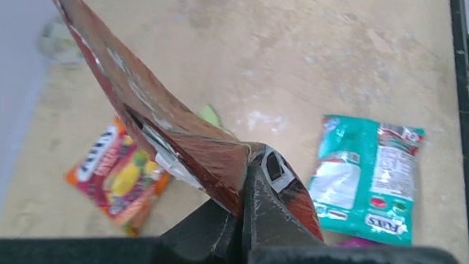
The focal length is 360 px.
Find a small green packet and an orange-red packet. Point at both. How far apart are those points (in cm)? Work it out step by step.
Small green packet: at (363, 179), depth ≈ 43.9 cm
Orange-red packet: at (118, 175), depth ≈ 51.7 cm
Gap across the image ≈ 33.5 cm
Depth gap = 51.7 - 43.9 = 7.8 cm
Straight-line distance = sqrt(gap across the image^2 + depth gap^2) = sqrt(33.5^2 + 7.8^2) = 34.4 cm
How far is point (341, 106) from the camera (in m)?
0.52
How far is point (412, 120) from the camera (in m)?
0.49
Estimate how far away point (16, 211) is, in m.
0.57
